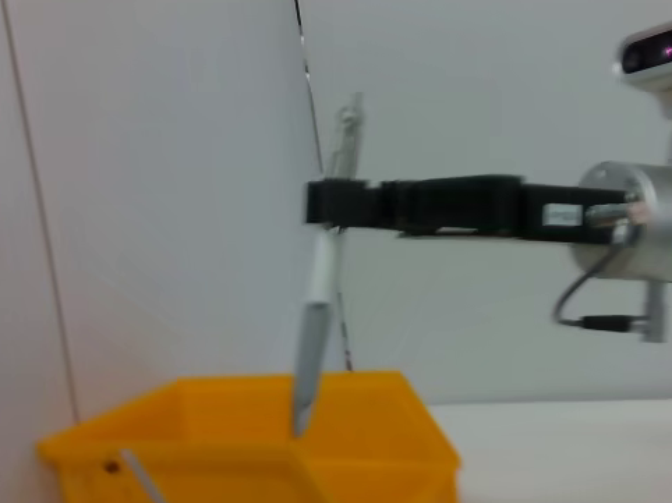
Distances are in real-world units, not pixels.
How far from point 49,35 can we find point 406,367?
0.514 m

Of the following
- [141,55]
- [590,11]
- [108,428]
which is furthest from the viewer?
[590,11]

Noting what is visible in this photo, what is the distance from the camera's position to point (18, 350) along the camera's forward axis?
51.5 cm

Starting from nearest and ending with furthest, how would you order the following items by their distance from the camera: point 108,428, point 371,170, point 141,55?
point 108,428 → point 141,55 → point 371,170

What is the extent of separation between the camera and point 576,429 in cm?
74.6

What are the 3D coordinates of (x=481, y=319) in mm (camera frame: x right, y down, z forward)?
(149, 70, 869)

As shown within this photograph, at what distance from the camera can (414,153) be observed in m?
0.866

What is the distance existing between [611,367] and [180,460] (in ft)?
1.642

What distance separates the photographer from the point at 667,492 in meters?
0.587

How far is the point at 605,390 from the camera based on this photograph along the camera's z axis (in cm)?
83.2

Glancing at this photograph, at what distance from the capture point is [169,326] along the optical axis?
2.130ft

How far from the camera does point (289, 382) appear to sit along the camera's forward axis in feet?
1.930

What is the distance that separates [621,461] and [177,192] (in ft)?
1.321

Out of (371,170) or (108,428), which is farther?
(371,170)

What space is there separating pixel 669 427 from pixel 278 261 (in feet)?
1.231

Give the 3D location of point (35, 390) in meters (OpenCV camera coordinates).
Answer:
(-0.183, 0.085, 0.524)

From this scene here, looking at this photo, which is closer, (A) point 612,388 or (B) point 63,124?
(B) point 63,124

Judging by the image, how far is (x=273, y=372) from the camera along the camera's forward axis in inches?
30.96

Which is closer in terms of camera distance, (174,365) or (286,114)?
(174,365)

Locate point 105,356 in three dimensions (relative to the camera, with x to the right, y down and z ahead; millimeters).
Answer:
(-157, 71, 581)

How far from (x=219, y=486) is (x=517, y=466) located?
30.7cm

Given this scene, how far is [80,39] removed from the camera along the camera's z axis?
1.910 ft

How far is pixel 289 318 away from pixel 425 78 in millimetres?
275
